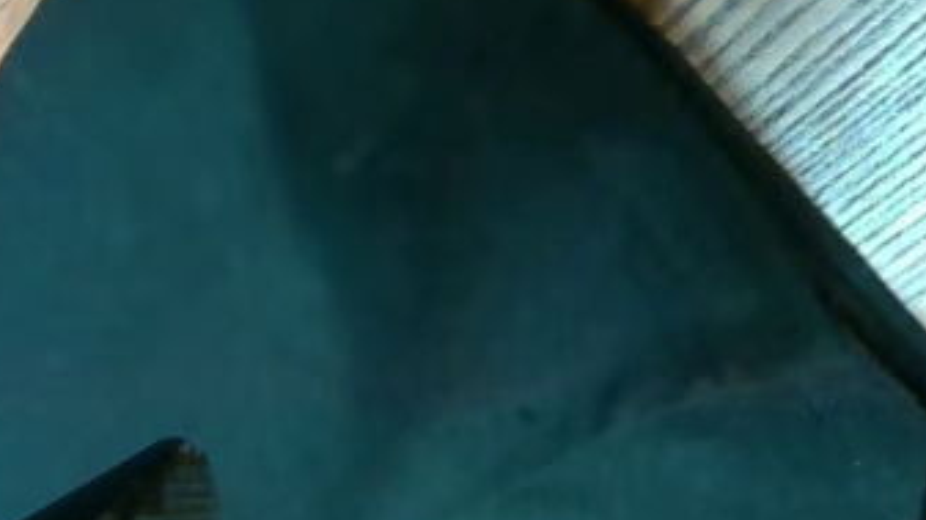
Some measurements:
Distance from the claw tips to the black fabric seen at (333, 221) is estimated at 8.1 centimetres.
